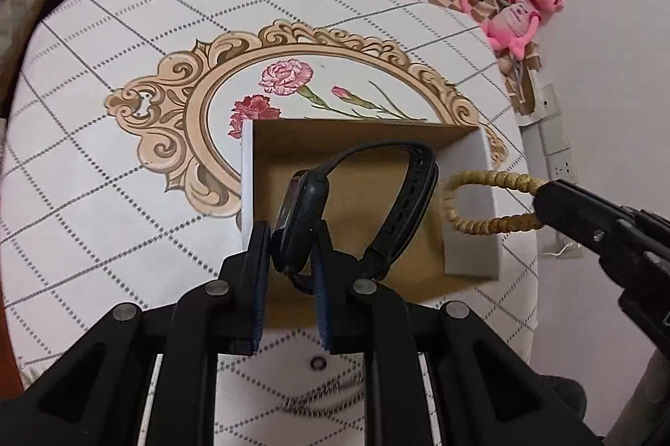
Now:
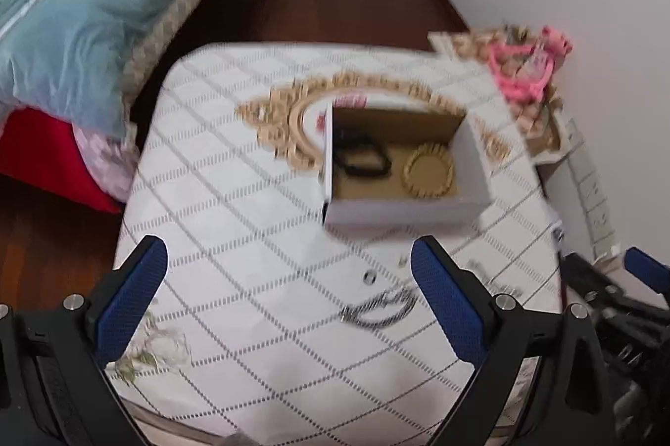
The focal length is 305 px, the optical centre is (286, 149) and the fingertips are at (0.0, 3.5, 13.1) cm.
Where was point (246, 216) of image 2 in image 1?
[134, 288]
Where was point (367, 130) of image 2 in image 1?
[315, 142]
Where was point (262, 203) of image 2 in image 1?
[155, 267]
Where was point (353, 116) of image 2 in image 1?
[290, 131]
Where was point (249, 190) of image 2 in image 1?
[133, 245]
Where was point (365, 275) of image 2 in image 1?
[312, 360]
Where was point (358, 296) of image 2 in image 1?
[304, 385]
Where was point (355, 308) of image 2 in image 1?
[301, 397]
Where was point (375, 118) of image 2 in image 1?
[331, 128]
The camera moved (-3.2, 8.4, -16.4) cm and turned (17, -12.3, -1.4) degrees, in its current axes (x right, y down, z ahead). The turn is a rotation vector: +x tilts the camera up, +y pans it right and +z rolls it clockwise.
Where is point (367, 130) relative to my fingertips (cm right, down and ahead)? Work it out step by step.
Same point in image 1: (315, 142)
Lens distortion: small
With the camera's turn undone = (315, 142) rotated by (-17, 12.3, 1.4) degrees = (386, 239)
Parallax in y = 239 - 130 = 109 px
Pixels from centre = 239 - 149 = 90 px
Depth = (focal length * move down - pixels from centre * move ahead) / parallax = (305 * 8.4 - 90 * (-16.4)) / 109 = (2562 - (-1476)) / 109 = 4038 / 109 = 37.0 cm
Right of the camera ≈ 10.1 cm
Down from the camera ≈ -2.5 cm
Offset = (right, down, depth) - fingertips = (10.1, -2.5, 37.0) - (0.0, 3.5, 13.1) = (10.1, -6.0, 23.9) cm
Between the fingers? no
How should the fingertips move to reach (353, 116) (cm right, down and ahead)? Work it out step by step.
Same point in image 1: (290, 131)
Lens distortion: small
With the camera's turn undone = (290, 131) rotated by (-17, 12.3, 1.4) degrees = (358, 225)
Parallax in y = 225 - 116 = 109 px
Pixels from centre = 225 - 149 = 76 px
Depth = (focal length * move down - pixels from centre * move ahead) / parallax = (305 * 8.4 - 76 * (-16.4)) / 109 = (2562 - (-1246.4)) / 109 = 3808.4 / 109 = 34.9 cm
Right of the camera ≈ 7.9 cm
Down from the camera ≈ -3.9 cm
Offset = (right, down, depth) - fingertips = (7.9, -3.9, 34.9) - (0.0, 3.5, 13.1) = (7.9, -7.4, 21.8) cm
Between the fingers? no
